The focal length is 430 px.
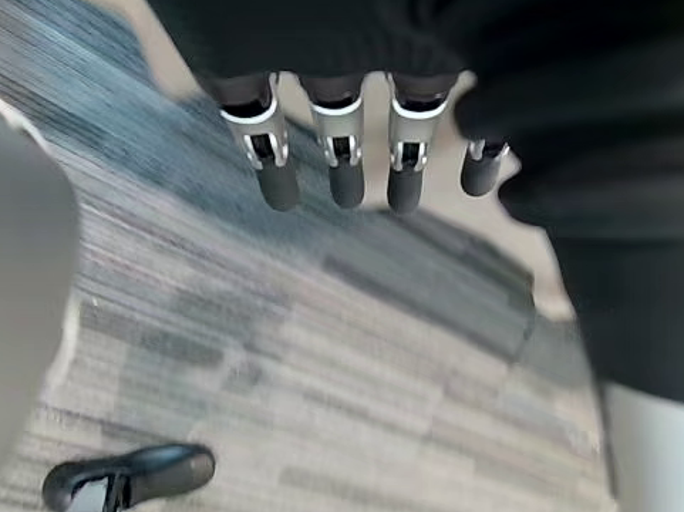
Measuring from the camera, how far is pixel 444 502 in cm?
71.4

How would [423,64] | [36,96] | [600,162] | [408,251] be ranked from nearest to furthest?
[600,162], [423,64], [36,96], [408,251]

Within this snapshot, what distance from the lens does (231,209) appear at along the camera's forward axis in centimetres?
55.2

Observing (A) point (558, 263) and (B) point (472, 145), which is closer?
(A) point (558, 263)

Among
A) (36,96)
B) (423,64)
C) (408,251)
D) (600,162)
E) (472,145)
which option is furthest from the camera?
(408,251)

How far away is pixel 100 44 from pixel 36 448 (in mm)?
457

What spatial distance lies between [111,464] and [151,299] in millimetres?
206

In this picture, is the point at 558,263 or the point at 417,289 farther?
the point at 417,289

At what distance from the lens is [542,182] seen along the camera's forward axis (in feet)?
0.20

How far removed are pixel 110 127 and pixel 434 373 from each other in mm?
557

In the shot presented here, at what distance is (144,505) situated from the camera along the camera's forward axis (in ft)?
1.81

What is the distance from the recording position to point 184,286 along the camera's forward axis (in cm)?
54.0

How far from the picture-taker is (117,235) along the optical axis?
19.93 inches

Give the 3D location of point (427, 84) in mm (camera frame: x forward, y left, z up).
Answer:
(111, -22, 44)

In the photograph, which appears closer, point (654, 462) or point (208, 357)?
point (654, 462)

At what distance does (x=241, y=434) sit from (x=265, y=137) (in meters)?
0.53

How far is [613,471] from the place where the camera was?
0.07 m

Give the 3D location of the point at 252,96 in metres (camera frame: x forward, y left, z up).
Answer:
(0.119, 0.024, 0.044)

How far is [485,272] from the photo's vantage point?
0.70 metres

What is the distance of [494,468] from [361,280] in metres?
0.44

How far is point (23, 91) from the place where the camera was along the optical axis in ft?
1.50

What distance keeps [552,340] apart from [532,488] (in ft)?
0.94

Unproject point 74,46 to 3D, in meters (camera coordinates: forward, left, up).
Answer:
(0.473, 0.286, 0.225)
